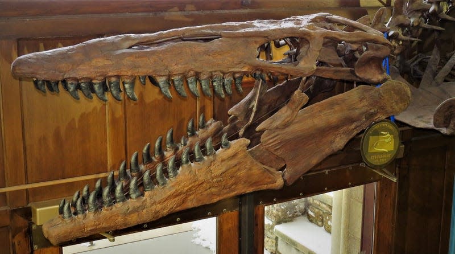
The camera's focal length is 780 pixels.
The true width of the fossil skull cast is 0.47 m.
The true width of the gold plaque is 0.13 m.
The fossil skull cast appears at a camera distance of 2.05 m.
